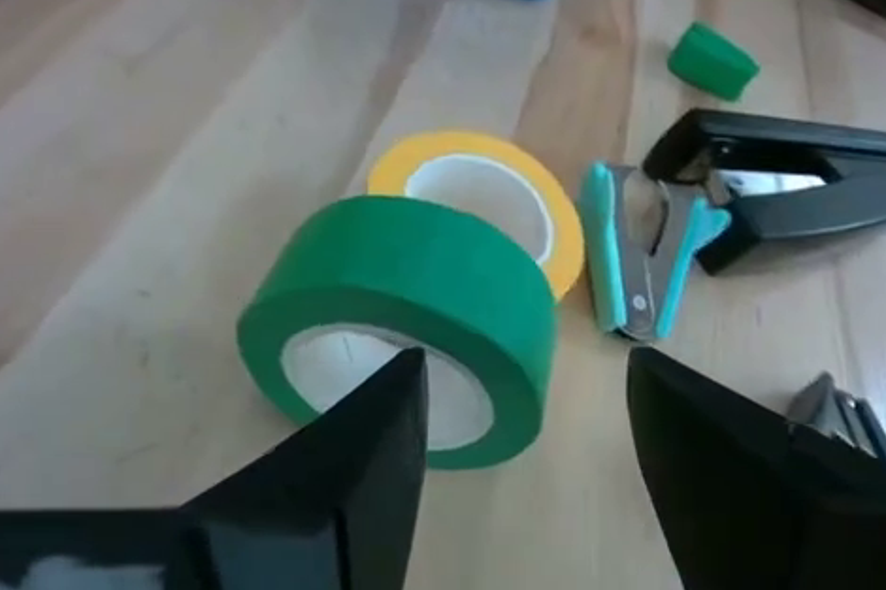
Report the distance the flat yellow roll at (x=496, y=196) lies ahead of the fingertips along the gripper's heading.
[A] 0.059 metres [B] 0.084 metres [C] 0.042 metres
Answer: [B] 0.084 metres
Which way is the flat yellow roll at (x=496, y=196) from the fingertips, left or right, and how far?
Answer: 0.007 metres left.
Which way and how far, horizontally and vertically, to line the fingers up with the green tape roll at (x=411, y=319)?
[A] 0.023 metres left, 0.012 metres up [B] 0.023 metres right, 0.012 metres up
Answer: [A] 0.023 metres left, 0.012 metres up
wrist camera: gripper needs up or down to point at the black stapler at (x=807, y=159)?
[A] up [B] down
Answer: [A] up
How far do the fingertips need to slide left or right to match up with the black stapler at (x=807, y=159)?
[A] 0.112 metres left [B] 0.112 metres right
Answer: [B] 0.112 metres right
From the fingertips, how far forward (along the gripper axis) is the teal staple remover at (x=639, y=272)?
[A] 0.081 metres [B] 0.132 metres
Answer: [A] 0.081 metres
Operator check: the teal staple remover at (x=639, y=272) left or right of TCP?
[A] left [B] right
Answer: [B] right
